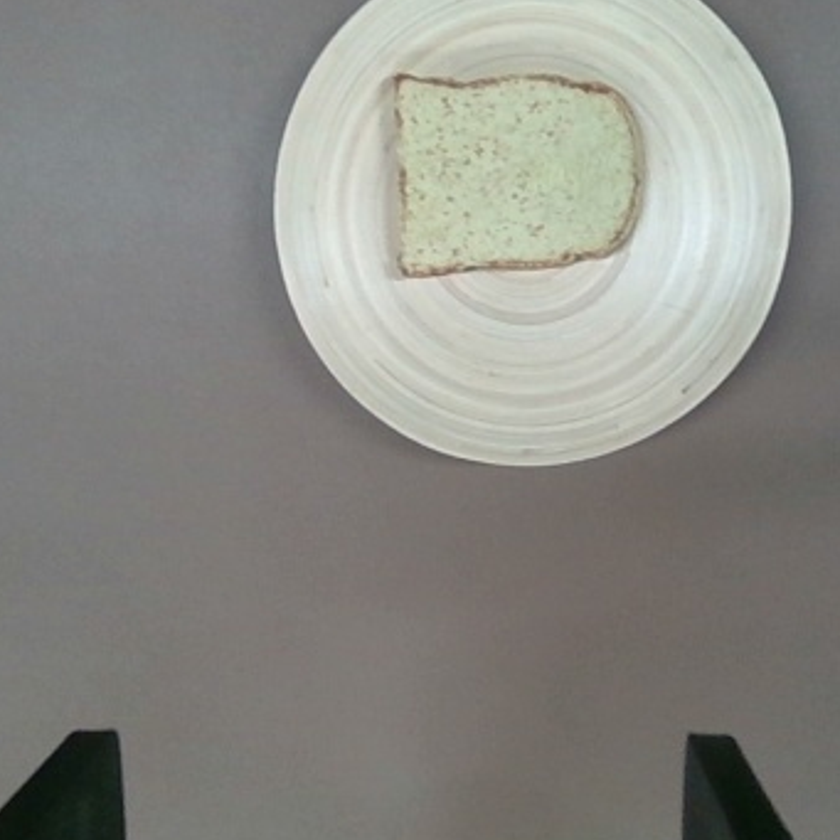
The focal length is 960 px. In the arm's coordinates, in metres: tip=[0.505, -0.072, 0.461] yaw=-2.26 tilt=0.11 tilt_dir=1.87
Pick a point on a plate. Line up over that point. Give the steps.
Plate: pixel (530, 380)
Spot straight below the gripper: (489, 402)
Offset right in the picture ≈ 0.025 m
Offset up in the picture ≈ 0.013 m
Picture right, in the arm's axes = (cos(yaw), sin(yaw)) = (cos(-2.26), sin(-2.26)) = (-0.636, -0.772)
Picture up, in the arm's axes = (-sin(yaw), cos(yaw)) = (0.772, -0.636)
Move = offset right · picture right + offset up · picture up = 0.025 · (-0.636, -0.772) + 0.013 · (0.772, -0.636) = (-0.006, -0.028) m
Goal = tip + move = (0.505, -0.072) + (-0.006, -0.028) = (0.499, -0.100) m
Distance to move = √((-0.006)² + (-0.028)²) = 0.029 m
Already lined up (within 0.02 m)? 0.029 ≥ 0.02, so no
